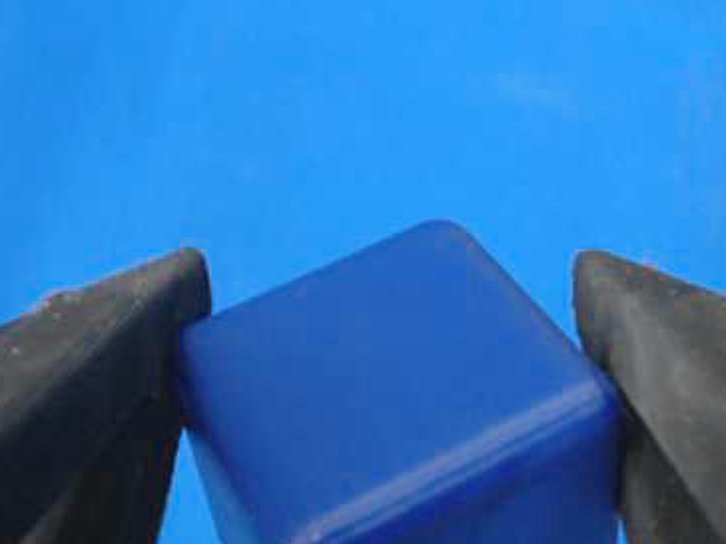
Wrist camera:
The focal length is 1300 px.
[request] please estimate depth for the block near (403, 457)
[reply] 13.0cm
[request] please estimate depth for the point at (635, 78)
[reply] 42.3cm
[request] please estimate depth for the point at (334, 369)
[reply] 14.1cm
[request] please estimate depth for the point at (587, 82)
[reply] 41.9cm
[request] please estimate depth for the point at (643, 8)
[reply] 43.6cm
[request] please estimate depth for the point at (631, 339)
[reply] 13.7cm
